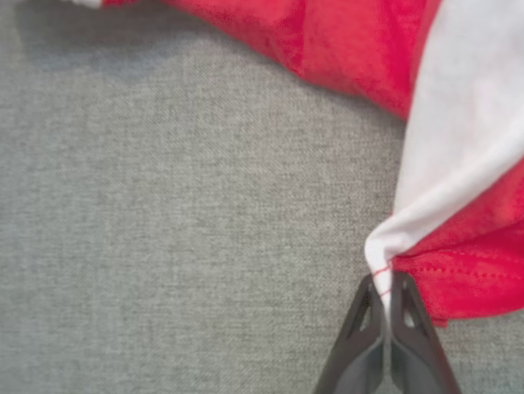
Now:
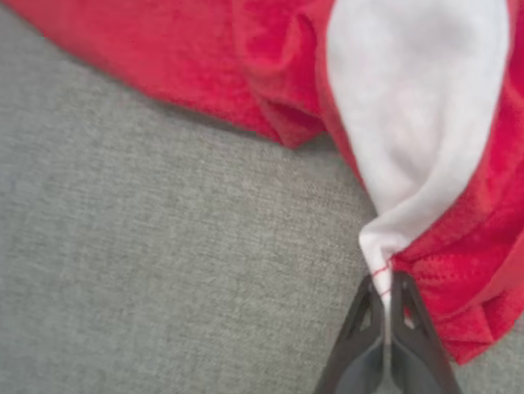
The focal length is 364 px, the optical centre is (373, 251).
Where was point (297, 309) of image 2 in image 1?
[228, 264]
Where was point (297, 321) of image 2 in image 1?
[231, 274]
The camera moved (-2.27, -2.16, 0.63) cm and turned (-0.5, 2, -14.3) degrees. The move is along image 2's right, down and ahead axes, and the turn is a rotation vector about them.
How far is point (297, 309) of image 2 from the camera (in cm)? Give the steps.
Match in image 1: (228, 264)
Lens distortion: small
Corrected for the turn = (228, 264) rotated by (0.5, -2, 14.3) degrees = (215, 223)
Disparity in y = 223 - 309 = -86 px
Pixels from centre = 223 - 251 = -28 px
Depth = (focal length · move down - pixels from centre · move ahead) / disparity = (364 · (-2.16) - (-28) · 0.63) / (-86) = (-786.24 - (-17.64)) / (-86) = -768.6 / (-86) = 8.9 cm
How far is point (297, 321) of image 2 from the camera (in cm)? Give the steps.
Match in image 1: (231, 274)
Lens distortion: small
Corrected for the turn = (231, 274) rotated by (0.5, -2, 14.3) degrees = (215, 233)
Disparity in y = 233 - 321 = -88 px
Pixels from centre = 233 - 251 = -18 px
Depth = (focal length · move down - pixels from centre · move ahead) / disparity = (364 · (-2.16) - (-18) · 0.63) / (-88) = (-786.24 - (-11.34)) / (-88) = -774.9 / (-88) = 8.8 cm
